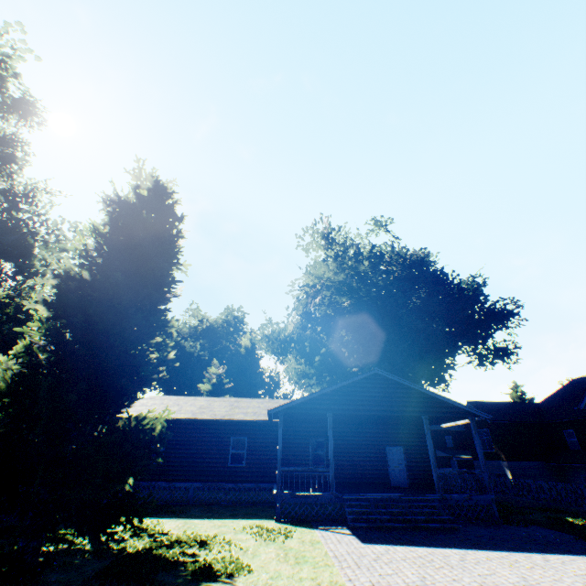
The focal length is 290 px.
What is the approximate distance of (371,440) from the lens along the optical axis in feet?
62.5

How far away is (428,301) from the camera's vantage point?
35.0 meters

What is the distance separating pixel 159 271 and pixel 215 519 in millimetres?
11241

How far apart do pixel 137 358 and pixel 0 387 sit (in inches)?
124

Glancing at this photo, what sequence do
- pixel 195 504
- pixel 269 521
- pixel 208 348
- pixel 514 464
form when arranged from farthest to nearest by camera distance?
pixel 208 348
pixel 514 464
pixel 195 504
pixel 269 521

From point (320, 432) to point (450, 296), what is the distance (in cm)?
2643

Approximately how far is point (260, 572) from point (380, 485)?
13242 mm

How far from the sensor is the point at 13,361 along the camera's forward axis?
7.83 metres

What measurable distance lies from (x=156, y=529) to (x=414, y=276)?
103 feet

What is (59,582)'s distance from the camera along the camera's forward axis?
21.1 feet

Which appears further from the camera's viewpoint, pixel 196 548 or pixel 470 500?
pixel 470 500

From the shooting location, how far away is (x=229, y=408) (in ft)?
67.6

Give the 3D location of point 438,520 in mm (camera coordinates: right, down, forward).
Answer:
(6807, 10672, 13742)

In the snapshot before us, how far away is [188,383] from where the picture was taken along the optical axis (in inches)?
2219

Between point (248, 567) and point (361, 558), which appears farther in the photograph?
point (361, 558)

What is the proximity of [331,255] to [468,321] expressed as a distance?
18.6 m

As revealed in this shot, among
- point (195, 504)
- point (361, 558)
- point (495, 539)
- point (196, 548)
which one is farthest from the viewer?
point (195, 504)

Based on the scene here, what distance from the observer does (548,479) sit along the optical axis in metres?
26.8

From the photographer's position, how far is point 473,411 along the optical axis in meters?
15.0

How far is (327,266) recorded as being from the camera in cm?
3184

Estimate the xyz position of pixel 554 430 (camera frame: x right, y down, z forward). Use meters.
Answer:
(24.95, 13.15, 27.97)

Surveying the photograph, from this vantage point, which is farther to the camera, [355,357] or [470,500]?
[355,357]

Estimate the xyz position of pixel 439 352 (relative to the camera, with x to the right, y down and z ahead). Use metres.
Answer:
(17.51, 7.04, 34.91)
